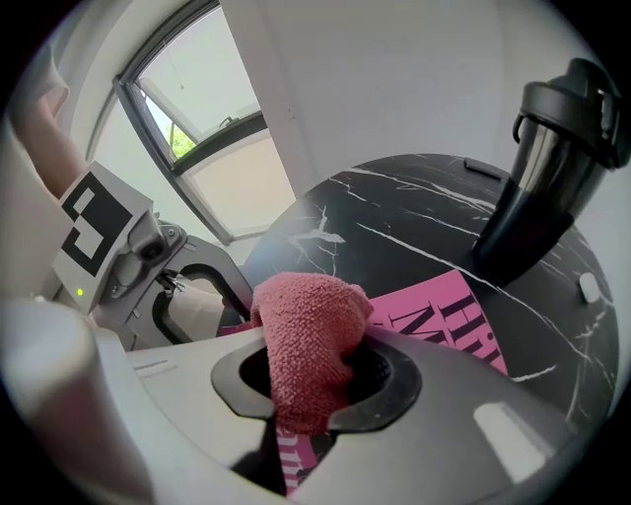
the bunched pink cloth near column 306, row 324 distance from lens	62 millimeters
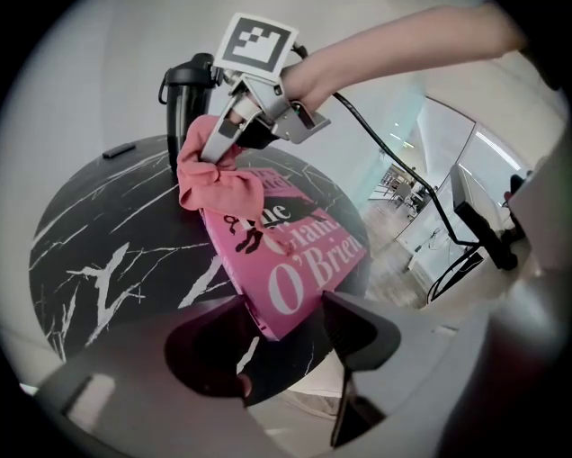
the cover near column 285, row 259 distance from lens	125 millimeters
